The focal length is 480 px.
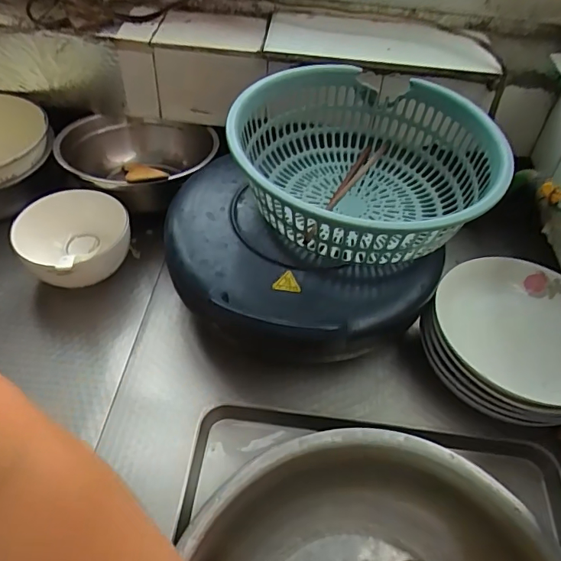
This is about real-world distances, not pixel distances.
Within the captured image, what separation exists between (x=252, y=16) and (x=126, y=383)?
0.53 meters

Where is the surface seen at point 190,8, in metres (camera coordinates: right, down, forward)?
(-0.128, -0.388, 0.680)

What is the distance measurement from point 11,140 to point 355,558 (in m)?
0.70

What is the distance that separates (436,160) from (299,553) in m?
0.46

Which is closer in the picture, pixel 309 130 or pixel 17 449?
pixel 17 449

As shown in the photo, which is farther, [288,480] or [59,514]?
[288,480]

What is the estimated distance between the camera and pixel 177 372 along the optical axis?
52.7cm

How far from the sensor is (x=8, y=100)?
26.62 inches

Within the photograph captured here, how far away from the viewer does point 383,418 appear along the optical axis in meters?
0.51

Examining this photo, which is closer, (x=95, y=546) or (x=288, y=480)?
(x=95, y=546)

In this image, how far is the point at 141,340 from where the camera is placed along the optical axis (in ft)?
1.80

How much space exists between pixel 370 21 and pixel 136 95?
0.34m

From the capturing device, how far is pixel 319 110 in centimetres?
59.0

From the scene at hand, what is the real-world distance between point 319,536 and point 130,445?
8.30 inches

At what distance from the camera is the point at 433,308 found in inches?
19.80

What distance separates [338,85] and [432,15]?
20.0 centimetres

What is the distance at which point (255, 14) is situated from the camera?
2.223 feet

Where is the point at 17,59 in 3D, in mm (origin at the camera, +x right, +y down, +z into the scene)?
(-361, -302, 654)

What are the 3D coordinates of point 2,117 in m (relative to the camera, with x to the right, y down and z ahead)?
(-0.397, -0.233, 0.682)

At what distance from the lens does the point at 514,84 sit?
61.1 cm

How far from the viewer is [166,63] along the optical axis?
0.64 metres

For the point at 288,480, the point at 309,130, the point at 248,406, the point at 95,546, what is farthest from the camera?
the point at 309,130

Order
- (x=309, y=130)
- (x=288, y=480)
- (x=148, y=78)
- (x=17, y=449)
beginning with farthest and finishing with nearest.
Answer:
(x=148, y=78), (x=309, y=130), (x=288, y=480), (x=17, y=449)
